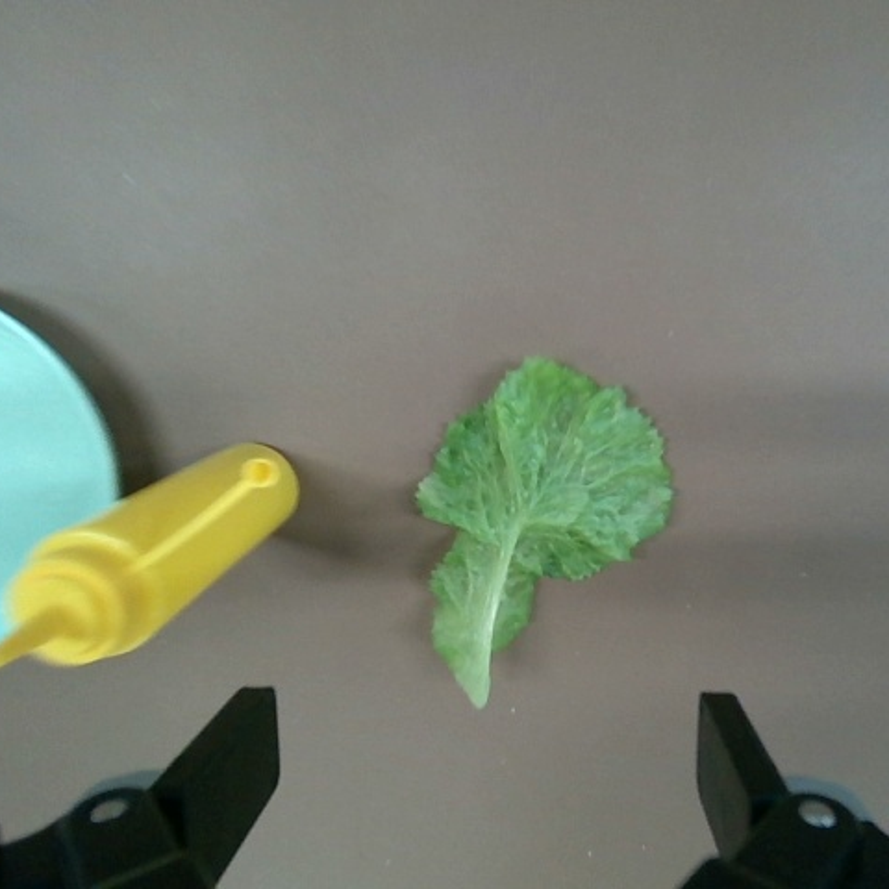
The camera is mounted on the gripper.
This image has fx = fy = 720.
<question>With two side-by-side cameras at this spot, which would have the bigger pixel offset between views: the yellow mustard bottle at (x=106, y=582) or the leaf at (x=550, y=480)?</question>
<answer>the yellow mustard bottle</answer>
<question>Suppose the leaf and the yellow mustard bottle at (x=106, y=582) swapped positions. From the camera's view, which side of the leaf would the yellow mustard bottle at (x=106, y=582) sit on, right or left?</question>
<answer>right</answer>
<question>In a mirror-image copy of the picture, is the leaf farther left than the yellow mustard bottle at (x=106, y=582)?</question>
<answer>yes</answer>
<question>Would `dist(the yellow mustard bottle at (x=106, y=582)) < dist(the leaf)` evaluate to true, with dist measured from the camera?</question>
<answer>yes</answer>
